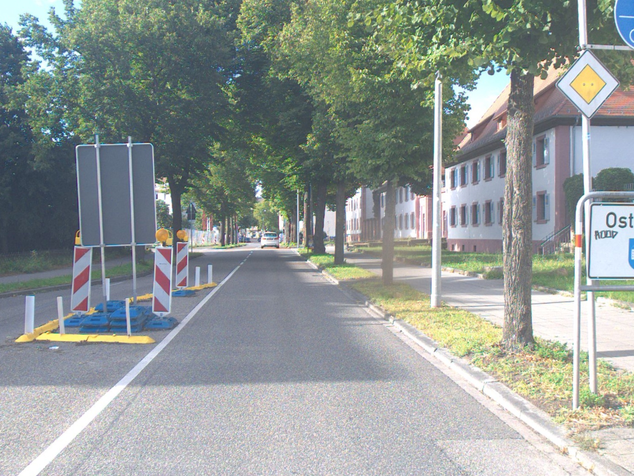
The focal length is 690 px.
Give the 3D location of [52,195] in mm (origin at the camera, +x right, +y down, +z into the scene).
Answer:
(-15291, -2321, 39558)

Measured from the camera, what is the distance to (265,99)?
1509 inches

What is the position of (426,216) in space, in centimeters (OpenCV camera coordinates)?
(1079, -203, 6748)

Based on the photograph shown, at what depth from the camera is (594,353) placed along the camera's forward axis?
7.63 meters

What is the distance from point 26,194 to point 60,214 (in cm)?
209

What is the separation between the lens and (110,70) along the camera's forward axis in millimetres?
24907

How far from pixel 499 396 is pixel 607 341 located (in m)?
3.23

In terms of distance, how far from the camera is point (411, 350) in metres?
9.10

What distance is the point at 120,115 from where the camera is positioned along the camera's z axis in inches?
1014

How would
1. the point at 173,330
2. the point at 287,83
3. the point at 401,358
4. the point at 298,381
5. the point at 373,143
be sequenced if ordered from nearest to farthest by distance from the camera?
the point at 298,381
the point at 401,358
the point at 173,330
the point at 373,143
the point at 287,83

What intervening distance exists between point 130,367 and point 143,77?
23.0 metres

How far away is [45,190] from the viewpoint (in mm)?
36258

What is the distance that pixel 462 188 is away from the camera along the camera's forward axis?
54.4 meters

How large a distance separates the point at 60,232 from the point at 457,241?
31.1 metres

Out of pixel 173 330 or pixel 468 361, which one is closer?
pixel 468 361

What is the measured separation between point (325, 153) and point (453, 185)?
104 feet

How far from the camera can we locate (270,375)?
24.4 feet

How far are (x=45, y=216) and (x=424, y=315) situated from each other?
3192 centimetres

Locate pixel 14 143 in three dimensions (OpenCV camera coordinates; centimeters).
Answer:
(-1577, -469, 3564)

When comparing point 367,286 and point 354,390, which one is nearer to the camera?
point 354,390

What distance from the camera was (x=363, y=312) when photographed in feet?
43.9

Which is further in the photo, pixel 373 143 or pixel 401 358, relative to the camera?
pixel 373 143

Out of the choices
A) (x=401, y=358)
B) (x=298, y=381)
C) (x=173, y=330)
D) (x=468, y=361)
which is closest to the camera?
(x=298, y=381)
